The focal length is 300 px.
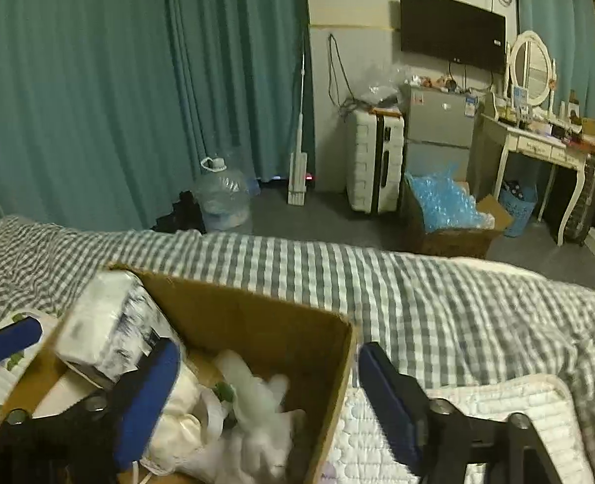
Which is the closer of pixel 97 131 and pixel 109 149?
pixel 97 131

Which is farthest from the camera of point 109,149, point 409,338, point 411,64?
point 411,64

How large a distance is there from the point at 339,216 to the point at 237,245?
1.497m

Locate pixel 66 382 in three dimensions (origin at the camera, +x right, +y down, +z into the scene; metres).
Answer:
(-0.190, 0.115, 0.177)

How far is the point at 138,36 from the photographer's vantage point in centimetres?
128.7

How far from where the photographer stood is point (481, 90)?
1555mm

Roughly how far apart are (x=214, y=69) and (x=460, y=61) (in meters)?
1.612

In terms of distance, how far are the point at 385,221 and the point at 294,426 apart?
67.69 inches

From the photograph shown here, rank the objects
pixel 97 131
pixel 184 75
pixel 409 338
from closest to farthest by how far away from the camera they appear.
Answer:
1. pixel 409 338
2. pixel 97 131
3. pixel 184 75

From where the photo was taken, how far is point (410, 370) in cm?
27.3

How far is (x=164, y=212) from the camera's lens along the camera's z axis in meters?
1.837

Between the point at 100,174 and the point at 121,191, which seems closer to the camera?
the point at 100,174

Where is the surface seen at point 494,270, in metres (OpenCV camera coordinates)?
(0.337, 0.042, 0.436)

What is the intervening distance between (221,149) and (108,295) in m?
2.078

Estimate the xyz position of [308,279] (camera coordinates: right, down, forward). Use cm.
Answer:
(1.4, 4.5, 36.7)

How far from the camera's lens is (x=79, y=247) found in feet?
1.477

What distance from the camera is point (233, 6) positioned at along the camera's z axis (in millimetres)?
1531

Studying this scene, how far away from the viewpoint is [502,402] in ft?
0.724

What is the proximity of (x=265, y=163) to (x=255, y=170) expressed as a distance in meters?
0.100

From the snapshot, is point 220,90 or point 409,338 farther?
point 220,90

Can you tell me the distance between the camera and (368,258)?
40.8 cm

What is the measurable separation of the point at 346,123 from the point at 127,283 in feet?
5.680

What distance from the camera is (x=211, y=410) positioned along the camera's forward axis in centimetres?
18.3
